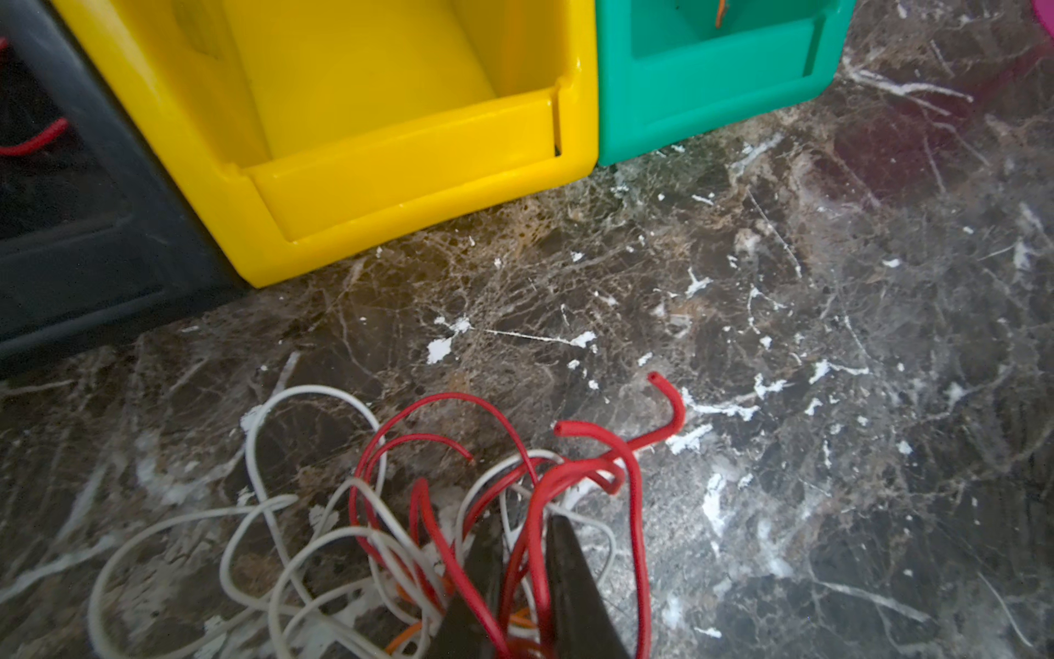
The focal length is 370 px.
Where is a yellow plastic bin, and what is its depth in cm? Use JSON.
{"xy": [459, 113], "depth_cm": 11.3}
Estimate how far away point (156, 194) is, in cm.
8.8
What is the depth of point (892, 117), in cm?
20.7
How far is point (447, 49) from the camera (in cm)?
17.3
